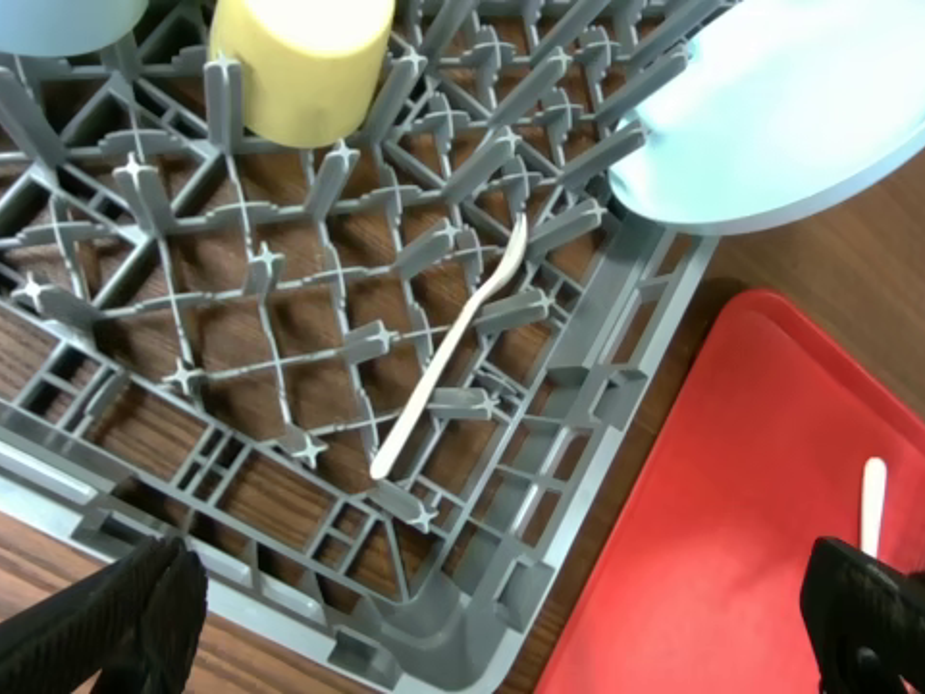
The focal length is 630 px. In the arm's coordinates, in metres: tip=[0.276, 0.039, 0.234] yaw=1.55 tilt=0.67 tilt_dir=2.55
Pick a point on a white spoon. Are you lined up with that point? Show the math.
White spoon: pixel (442, 363)
Spot straight below the gripper: (320, 457)
Offset right in the image ≈ 0.058 m
Offset up in the image ≈ 0.047 m
Image right, in the arm's axes = (cos(yaw), sin(yaw)) = (cos(1.55), sin(1.55)) = (0.021, 1.000)
Image up, in the arm's axes = (-sin(yaw), cos(yaw)) = (-1.000, 0.021)
Move = offset right × image right + offset up × image up = 0.058 × (0.021, 1.000) + 0.047 × (-1.000, 0.021) = (-0.046, 0.059) m
Goal = tip + move = (0.276, 0.039) + (-0.046, 0.059) = (0.230, 0.098) m
Distance to move = √((-0.046)² + 0.059²) = 0.075 m
Lined up (within 0.02 m)? 0.075 ≥ 0.02, so no
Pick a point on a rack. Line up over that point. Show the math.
Rack: pixel (523, 598)
Spot straight below the gripper: (320, 457)
Offset right in the image ≈ 0.078 m
Offset up in the image ≈ -0.056 m
Image right, in the arm's axes = (cos(yaw), sin(yaw)) = (cos(1.55), sin(1.55)) = (0.021, 1.000)
Image up, in the arm's axes = (-sin(yaw), cos(yaw)) = (-1.000, 0.021)
Move = offset right × image right + offset up × image up = 0.078 × (0.021, 1.000) + (-0.056) × (-1.000, 0.021) = (0.058, 0.077) m
Goal = tip + move = (0.276, 0.039) + (0.058, 0.077) = (0.334, 0.116) m
Distance to move = √(0.058² + 0.077²) = 0.096 m
Lined up to begin with (within 0.02 m)? 0.096 ≥ 0.02, so no
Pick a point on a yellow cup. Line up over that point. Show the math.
Yellow cup: pixel (303, 70)
Spot straight below the gripper: (320, 457)
Offset right in the image ≈ -0.020 m
Offset up in the image ≈ 0.154 m
Image right, in the arm's axes = (cos(yaw), sin(yaw)) = (cos(1.55), sin(1.55)) = (0.021, 1.000)
Image up, in the arm's axes = (-sin(yaw), cos(yaw)) = (-1.000, 0.021)
Move = offset right × image right + offset up × image up = -0.020 × (0.021, 1.000) + 0.154 × (-1.000, 0.021) = (-0.154, -0.017) m
Goal = tip + move = (0.276, 0.039) + (-0.154, -0.017) = (0.122, 0.022) m
Distance to move = √((-0.154)² + (-0.017)²) = 0.155 m
Lined up to begin with (within 0.02 m)? 0.155 ≥ 0.02, so no
